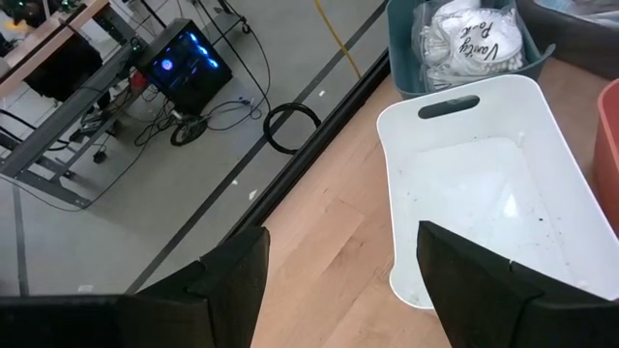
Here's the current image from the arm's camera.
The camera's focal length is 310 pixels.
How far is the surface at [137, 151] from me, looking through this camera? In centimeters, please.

roughly 240.4 centimeters

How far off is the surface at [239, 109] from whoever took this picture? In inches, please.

roughly 82.3 inches

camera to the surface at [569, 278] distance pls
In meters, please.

roughly 0.239 meters

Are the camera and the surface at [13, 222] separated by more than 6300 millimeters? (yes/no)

no

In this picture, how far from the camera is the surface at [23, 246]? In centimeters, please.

roughly 238.5 centimeters

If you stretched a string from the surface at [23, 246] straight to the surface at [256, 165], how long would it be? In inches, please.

roughly 83.0 inches

